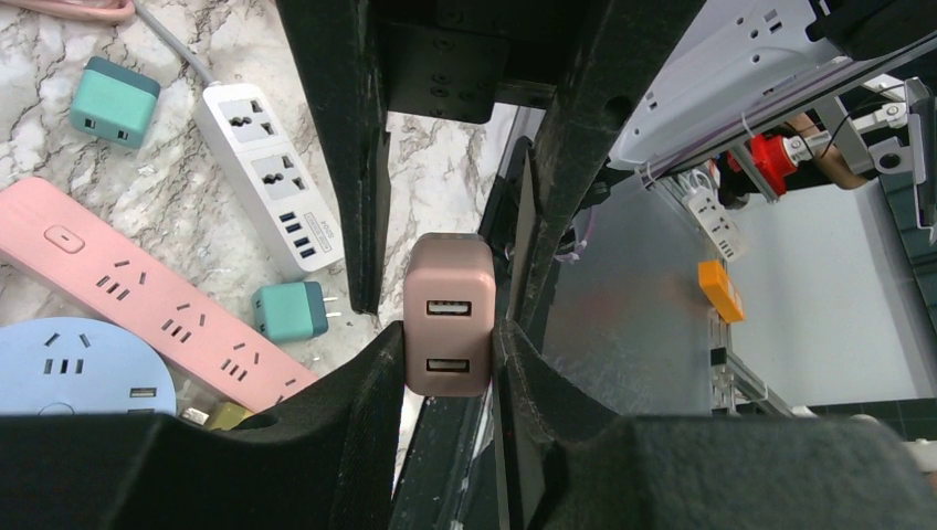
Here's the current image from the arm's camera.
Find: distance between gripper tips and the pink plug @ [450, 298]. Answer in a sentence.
The straight-line distance between the gripper tips and the pink plug @ [450, 298] is 0.020 metres.
